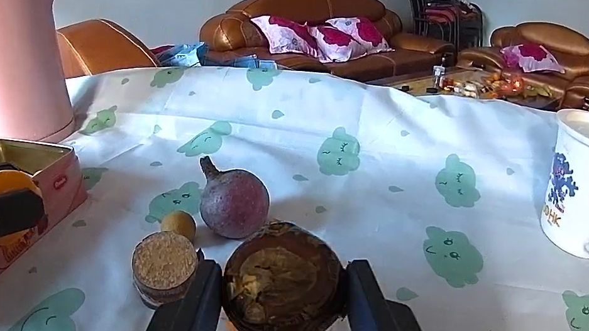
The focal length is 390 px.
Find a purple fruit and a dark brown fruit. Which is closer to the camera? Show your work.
Purple fruit: at (236, 198), depth: about 25.6 cm
Dark brown fruit: at (284, 289), depth: about 10.4 cm
Compare the depths: 10.4 < 25.6
Closer: dark brown fruit
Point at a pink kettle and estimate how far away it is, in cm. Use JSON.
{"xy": [19, 85], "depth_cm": 38.7}
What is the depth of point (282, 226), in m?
0.12
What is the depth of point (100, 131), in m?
0.46
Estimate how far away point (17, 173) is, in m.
0.16
